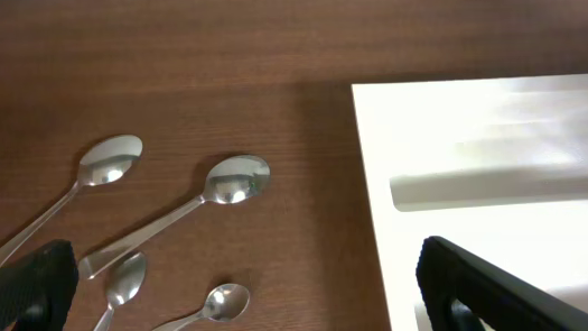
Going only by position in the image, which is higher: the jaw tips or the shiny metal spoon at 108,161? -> the shiny metal spoon at 108,161
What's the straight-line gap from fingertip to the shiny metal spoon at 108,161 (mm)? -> 278 millimeters
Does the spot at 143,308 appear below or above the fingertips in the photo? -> below
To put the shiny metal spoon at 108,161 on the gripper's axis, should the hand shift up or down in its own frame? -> down
